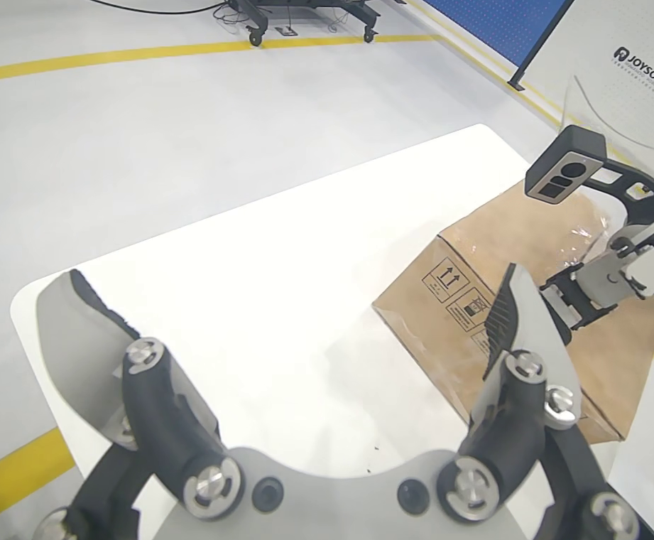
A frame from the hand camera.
how far away is point x=388, y=28 from the camera in this shot
Use cm. Answer: 267 centimeters
Distance of point x=0, y=320 relative to the box located at x=454, y=262? Use cm. Answer: 110 centimeters
Looking at this photo, what's the depth of point x=0, y=320? Use cm. Answer: 85 centimeters
Need depth of the box located at x=454, y=262 from the camera. Use cm. Answer: 32 centimeters
how far away is point x=234, y=165 from the camera in this shot
Use cm. Answer: 135 centimeters
Depth order question: does point x=312, y=257 come after point x=437, y=39 going away from the camera? Answer: no
Find the distance between point x=140, y=154 and point x=234, y=165. Use cm. Answer: 34 centimeters
Length of the straight line joining point x=437, y=39 and point x=408, y=3? Use cm. Answer: 70 centimeters
